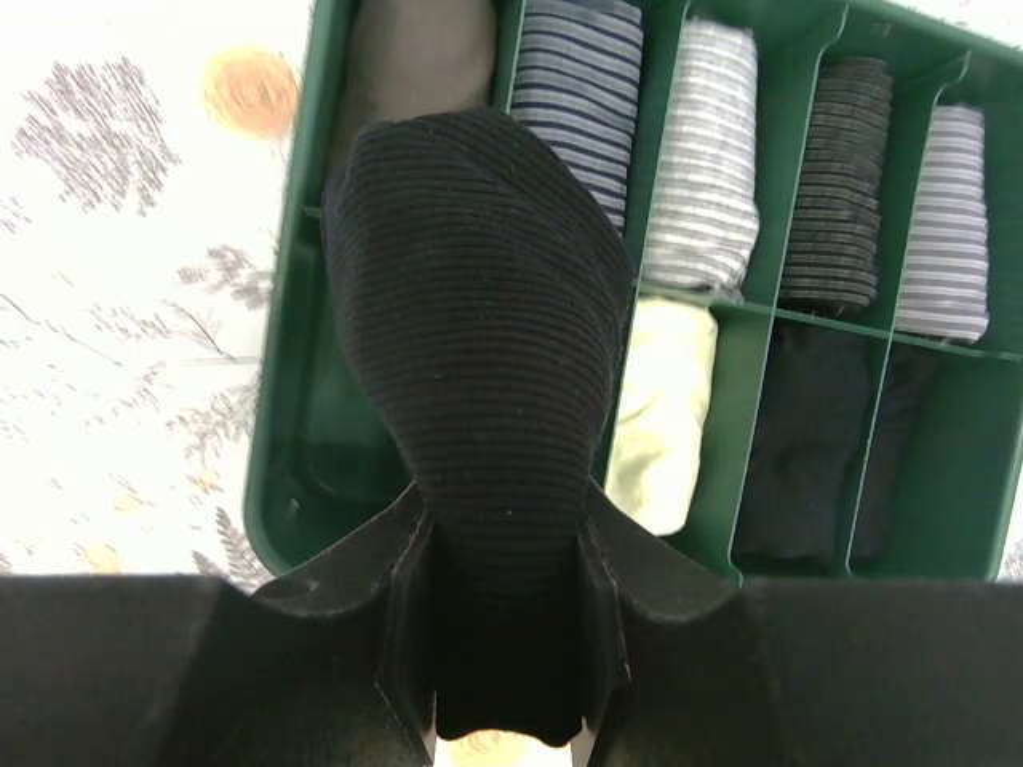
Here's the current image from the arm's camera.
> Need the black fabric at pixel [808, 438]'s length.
97 millimetres
